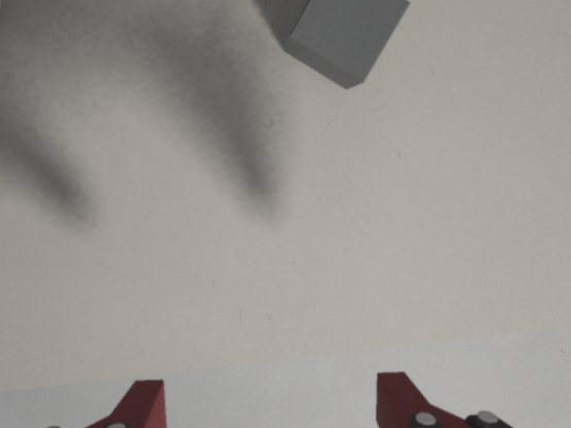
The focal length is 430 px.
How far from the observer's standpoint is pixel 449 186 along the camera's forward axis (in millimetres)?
183

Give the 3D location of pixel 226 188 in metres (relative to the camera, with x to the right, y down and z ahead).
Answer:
(-0.024, -0.010, 0.176)

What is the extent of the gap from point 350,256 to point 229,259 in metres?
0.052

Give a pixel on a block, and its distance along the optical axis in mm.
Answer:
[345,24], 140 mm

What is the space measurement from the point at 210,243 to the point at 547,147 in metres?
0.148

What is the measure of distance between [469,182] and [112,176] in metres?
0.148

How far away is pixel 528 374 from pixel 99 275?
0.653 feet

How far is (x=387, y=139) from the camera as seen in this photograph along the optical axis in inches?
6.99

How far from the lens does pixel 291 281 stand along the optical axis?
18.6 centimetres

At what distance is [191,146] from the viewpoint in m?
0.172

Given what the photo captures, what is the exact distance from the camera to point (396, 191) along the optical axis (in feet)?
0.597

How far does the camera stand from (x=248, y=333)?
0.189 metres

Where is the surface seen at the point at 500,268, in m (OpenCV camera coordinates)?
(0.095, 0.024, 0.192)

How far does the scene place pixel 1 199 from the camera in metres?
0.171

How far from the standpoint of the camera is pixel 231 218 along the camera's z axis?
179 millimetres
